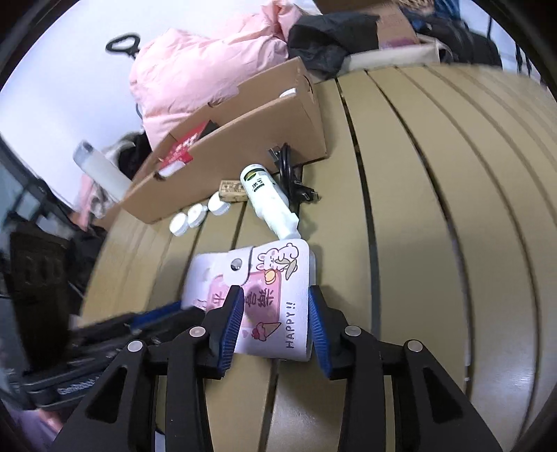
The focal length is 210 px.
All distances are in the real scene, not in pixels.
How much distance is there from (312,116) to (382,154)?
71mm

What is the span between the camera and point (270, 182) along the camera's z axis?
17.0cm

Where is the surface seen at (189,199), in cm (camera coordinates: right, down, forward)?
(-11.1, -4.7, 26.0)

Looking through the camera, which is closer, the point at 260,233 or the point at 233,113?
the point at 260,233

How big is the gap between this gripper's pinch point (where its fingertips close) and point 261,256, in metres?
0.03

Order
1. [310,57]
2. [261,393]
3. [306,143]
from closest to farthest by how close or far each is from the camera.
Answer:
[261,393] < [306,143] < [310,57]

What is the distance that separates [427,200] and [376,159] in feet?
0.21

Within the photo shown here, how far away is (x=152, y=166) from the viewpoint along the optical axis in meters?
0.35

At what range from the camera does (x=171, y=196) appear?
0.841ft

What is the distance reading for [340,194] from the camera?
0.535 ft

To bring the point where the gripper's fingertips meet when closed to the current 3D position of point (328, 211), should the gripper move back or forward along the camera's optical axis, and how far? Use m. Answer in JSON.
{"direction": "forward", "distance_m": 0.031}

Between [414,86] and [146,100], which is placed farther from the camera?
[146,100]

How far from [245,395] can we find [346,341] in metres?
0.09

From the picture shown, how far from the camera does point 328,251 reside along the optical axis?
14.3cm

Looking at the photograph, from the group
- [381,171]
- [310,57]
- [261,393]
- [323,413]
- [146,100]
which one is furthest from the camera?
[146,100]

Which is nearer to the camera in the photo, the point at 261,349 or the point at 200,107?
the point at 261,349

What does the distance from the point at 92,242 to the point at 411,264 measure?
1.01m

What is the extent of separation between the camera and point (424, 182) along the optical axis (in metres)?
0.13

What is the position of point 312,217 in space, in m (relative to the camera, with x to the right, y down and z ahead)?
(0.029, -0.014, 0.165)

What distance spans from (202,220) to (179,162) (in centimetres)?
13.2

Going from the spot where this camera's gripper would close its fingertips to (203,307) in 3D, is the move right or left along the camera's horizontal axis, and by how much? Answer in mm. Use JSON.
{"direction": "left", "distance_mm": 54}

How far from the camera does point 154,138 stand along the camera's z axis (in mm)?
432

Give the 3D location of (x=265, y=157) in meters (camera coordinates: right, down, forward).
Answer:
(-0.009, -0.075, 0.196)

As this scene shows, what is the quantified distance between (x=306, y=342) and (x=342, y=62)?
0.44 meters

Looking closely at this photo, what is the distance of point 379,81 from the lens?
23.4cm

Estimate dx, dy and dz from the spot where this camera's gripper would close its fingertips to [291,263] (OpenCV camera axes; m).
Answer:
(0.009, -0.020, 0.003)

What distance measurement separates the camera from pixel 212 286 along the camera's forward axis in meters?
0.15
